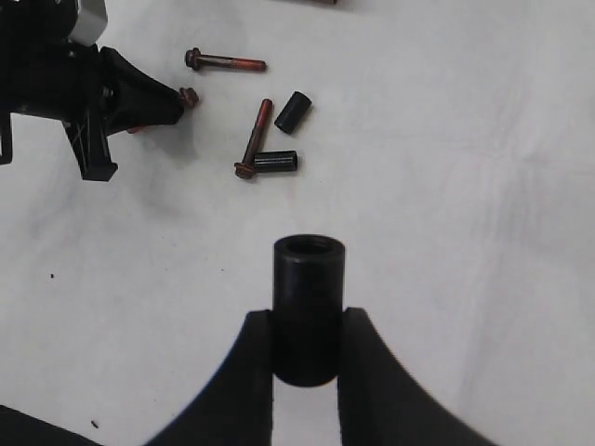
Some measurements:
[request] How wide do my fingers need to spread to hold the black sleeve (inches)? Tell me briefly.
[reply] Somewhere near 0.7 inches.
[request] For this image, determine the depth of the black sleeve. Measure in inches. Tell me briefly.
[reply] It's roughly 4.2 inches from the lens.
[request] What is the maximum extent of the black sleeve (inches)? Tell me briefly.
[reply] Around 1.5 inches long.
